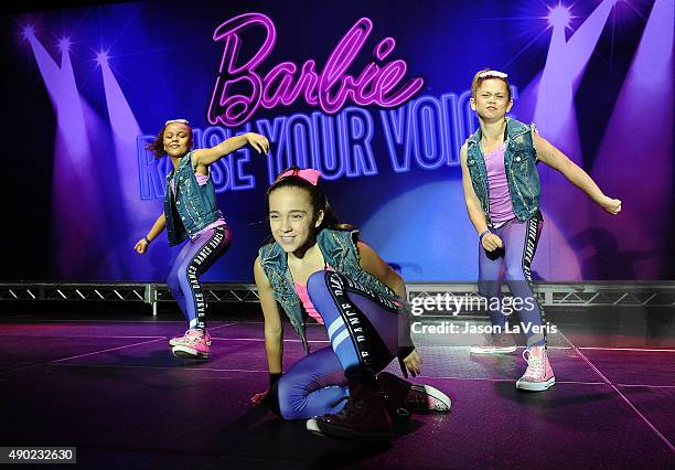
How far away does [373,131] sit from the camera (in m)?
6.21

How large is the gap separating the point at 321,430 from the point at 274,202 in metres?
0.71

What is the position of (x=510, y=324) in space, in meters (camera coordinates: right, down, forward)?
(1.43, 0.74, 5.18)

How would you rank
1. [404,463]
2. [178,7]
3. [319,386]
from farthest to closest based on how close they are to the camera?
[178,7], [319,386], [404,463]

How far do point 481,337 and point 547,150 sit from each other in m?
2.05

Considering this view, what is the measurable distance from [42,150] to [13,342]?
150 inches

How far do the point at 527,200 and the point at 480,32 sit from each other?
12.3 ft

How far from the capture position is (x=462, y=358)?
3.37 metres

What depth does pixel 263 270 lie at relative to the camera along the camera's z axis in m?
2.12

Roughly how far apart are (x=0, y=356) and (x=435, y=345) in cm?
252

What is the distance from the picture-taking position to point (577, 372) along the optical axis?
2.93m

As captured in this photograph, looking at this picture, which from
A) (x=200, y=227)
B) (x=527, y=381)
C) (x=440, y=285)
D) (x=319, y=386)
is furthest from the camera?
(x=440, y=285)

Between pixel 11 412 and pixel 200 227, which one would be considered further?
pixel 200 227

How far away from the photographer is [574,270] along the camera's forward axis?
18.9ft

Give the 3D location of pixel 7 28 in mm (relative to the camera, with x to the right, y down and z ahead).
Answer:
(-3927, -2458, 7430)

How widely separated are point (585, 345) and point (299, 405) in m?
2.48

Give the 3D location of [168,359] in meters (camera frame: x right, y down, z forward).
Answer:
(-0.94, 0.69, 3.47)

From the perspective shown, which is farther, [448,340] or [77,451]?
[448,340]

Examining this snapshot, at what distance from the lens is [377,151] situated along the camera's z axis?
620 cm

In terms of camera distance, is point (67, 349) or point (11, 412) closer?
point (11, 412)

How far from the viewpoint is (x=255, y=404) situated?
7.30 ft

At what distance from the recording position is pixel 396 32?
6184 mm

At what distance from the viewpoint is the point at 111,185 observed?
23.1 feet
